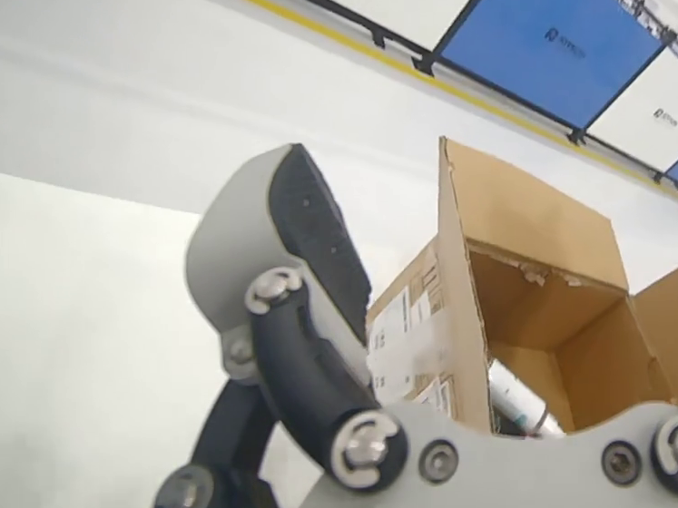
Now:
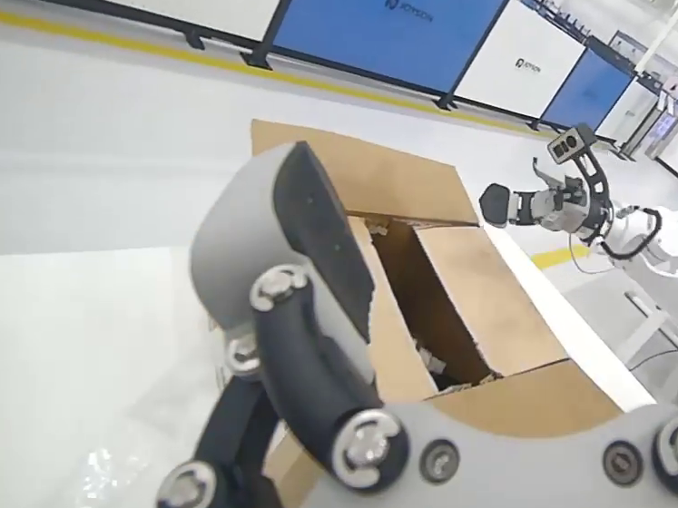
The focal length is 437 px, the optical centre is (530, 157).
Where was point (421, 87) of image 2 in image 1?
[558, 118]
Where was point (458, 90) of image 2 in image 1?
[592, 128]
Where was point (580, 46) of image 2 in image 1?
out of view
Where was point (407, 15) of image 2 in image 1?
[562, 49]
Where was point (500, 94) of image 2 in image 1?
[632, 141]
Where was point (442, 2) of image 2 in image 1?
[595, 41]
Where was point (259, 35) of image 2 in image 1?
[431, 46]
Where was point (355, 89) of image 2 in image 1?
[495, 108]
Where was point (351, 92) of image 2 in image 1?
[491, 111]
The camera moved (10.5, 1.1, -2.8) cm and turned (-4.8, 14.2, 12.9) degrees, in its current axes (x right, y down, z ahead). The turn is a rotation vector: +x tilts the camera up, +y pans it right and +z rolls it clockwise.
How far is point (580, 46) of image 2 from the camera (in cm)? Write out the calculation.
In image 1: out of view, so can't triangulate
Estimated depth: about 458.1 cm
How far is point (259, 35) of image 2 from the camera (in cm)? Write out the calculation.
In image 1: (431, 46)
Lens distortion: too large to triangulate
Estimated depth: about 235.8 cm
